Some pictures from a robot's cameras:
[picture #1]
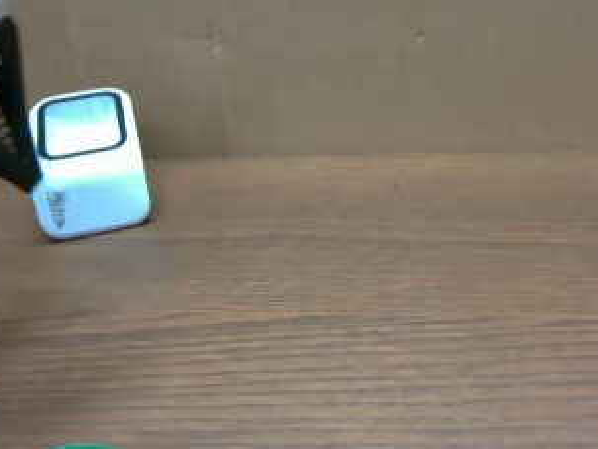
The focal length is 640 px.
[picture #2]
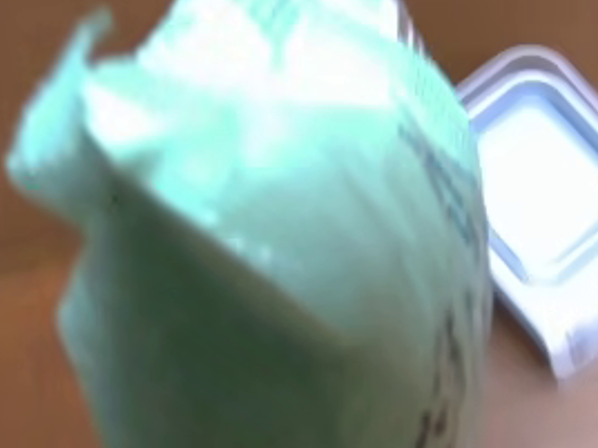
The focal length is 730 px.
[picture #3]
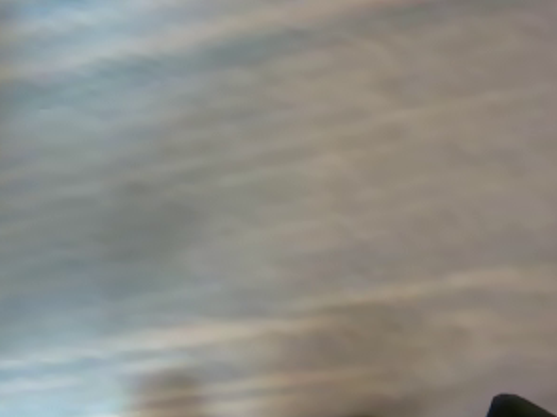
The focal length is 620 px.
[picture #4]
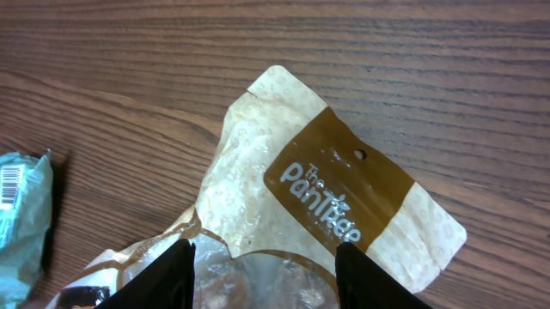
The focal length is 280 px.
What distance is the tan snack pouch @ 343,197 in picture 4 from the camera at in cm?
Around 14.8 cm
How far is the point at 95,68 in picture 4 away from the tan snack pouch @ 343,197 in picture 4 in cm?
Around 20.4 cm
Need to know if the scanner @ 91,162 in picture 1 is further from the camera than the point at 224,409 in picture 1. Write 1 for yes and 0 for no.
1
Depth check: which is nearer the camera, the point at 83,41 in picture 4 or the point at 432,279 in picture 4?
The point at 432,279 in picture 4
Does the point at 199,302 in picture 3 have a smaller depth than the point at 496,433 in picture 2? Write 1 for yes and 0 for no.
1
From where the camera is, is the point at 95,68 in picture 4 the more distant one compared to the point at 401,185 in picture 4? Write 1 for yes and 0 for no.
1
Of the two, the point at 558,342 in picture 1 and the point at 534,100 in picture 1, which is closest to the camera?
The point at 558,342 in picture 1
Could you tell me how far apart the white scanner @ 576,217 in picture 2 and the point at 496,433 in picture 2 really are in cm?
Around 11.5 cm
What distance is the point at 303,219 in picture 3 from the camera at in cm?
Around 23.7 cm
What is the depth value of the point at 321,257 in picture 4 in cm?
Around 14.5 cm
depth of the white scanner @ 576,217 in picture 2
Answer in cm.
Around 32.5 cm
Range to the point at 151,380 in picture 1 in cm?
Around 37.8 cm
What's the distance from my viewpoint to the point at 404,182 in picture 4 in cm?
Around 16.1 cm
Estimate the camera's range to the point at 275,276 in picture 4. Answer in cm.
Around 15.5 cm
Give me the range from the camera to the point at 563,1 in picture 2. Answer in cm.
Around 39.6 cm
